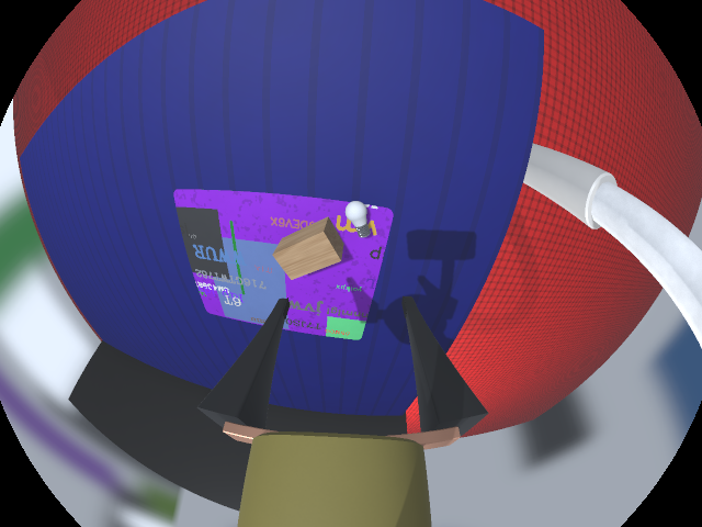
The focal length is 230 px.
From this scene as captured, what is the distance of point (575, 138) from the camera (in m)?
0.618

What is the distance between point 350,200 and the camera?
0.245 meters

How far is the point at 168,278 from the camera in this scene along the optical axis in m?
0.330

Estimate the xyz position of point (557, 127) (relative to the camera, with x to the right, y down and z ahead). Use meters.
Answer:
(0.907, -0.595, 0.616)

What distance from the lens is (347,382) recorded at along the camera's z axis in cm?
48.1

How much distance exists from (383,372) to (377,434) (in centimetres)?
30.5

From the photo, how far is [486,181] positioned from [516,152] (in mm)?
53

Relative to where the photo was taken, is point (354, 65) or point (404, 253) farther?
point (404, 253)

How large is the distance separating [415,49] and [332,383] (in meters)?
0.592

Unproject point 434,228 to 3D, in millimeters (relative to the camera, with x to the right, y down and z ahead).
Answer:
(97, -40, 258)

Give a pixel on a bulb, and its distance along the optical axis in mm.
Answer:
(358, 217), 232 mm

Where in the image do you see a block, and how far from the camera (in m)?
[309,249], 0.239 m

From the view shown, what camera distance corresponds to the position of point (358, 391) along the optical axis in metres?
0.508

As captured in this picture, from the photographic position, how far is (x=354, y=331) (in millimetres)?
368

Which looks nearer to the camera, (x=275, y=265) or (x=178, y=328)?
(x=275, y=265)

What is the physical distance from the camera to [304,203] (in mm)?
249

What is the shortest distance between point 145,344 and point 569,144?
185.6 centimetres

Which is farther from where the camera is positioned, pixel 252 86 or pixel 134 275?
pixel 134 275

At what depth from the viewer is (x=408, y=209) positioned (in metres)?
0.247
